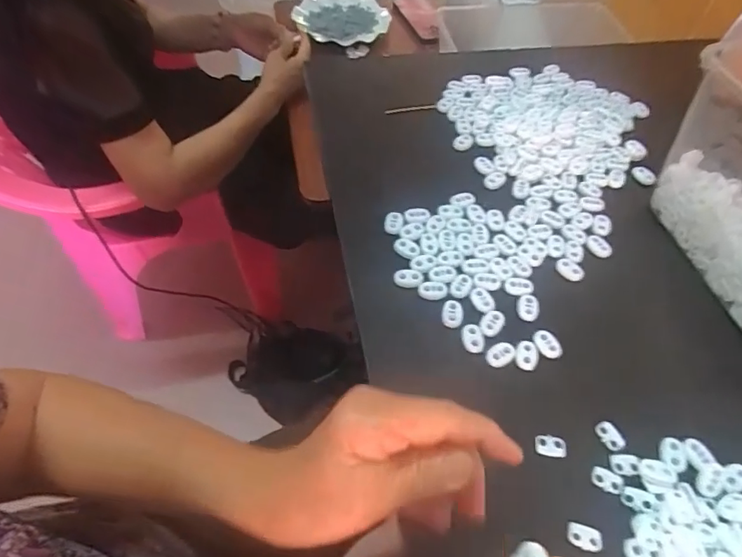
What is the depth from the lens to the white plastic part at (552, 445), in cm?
33.5
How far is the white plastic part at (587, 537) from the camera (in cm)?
30.2
